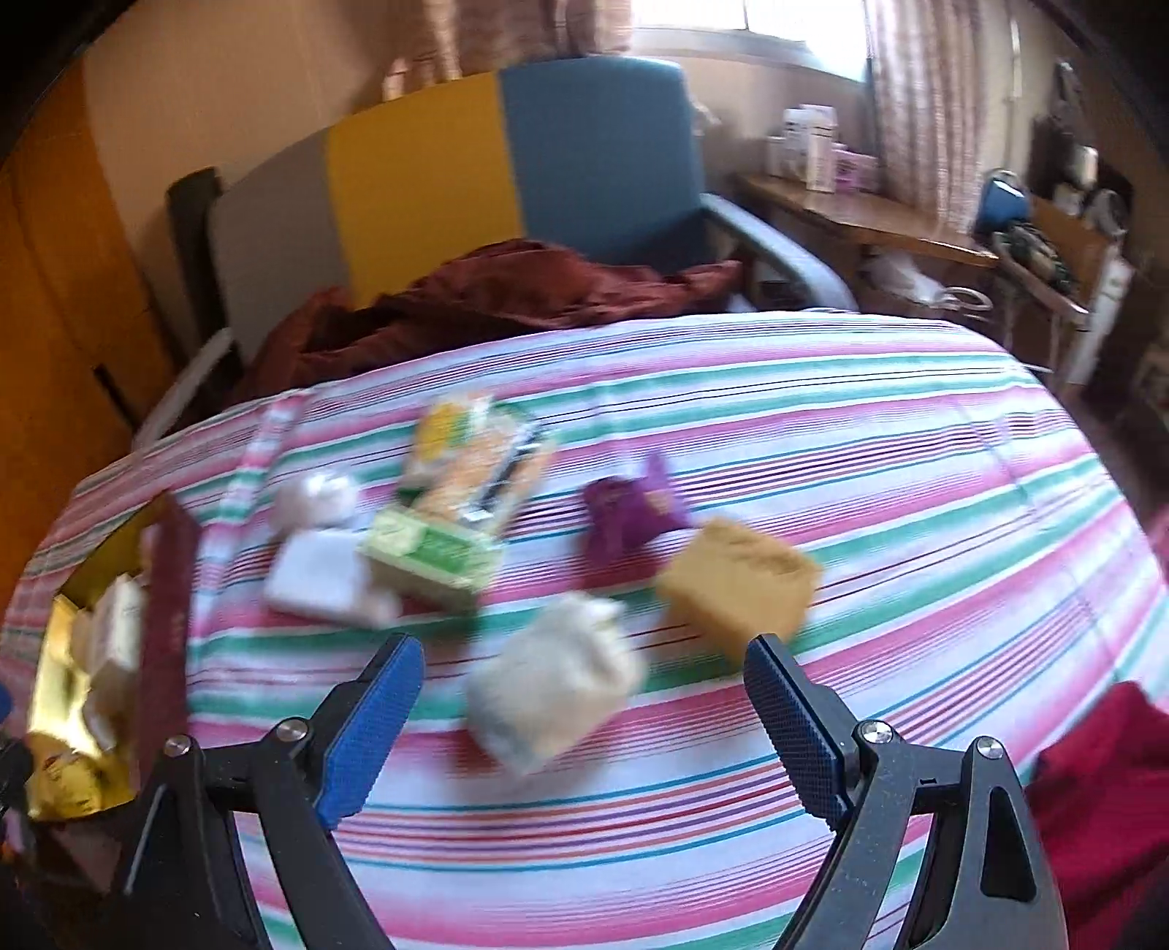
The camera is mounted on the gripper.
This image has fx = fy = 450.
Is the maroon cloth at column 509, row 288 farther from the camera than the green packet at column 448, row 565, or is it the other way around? the maroon cloth
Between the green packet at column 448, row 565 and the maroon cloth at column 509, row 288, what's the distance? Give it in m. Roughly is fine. approximately 0.38 m
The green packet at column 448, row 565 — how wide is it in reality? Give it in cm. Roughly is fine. approximately 4 cm
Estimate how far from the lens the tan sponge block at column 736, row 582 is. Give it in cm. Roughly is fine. approximately 19 cm
